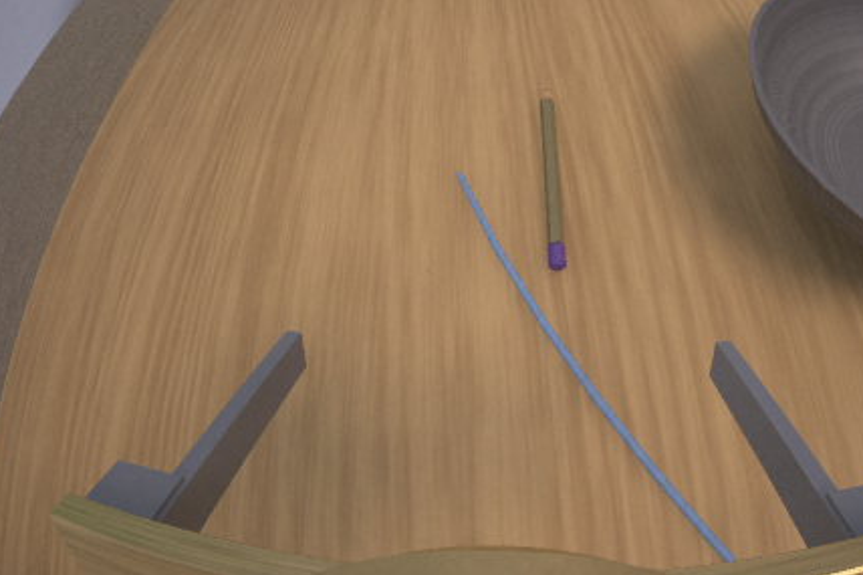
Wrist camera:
Which way should I jog the tool to line it up with the pencil, left or right? In this image, the pencil sits on the gripper's right.
move needed by the fingertips to reach pixel (680, 551), gripper frame Measured from the fingertips in the gripper frame, pixel (680, 551) lies 6.5cm to the right, 10.0cm down and 2.2cm forward.
how far ahead along the gripper direction is the pencil Looking down the gripper's axis, the fingertips are behind the pencil by 15.1cm.
What lateral offset separates pixel (289, 529) from the gripper's fingertips? The off-center distance of pixel (289, 529) from the gripper centerline is 9.9cm to the left.
What's the depth to pixel (289, 529)? The depth at pixel (289, 529) is 20.7cm.
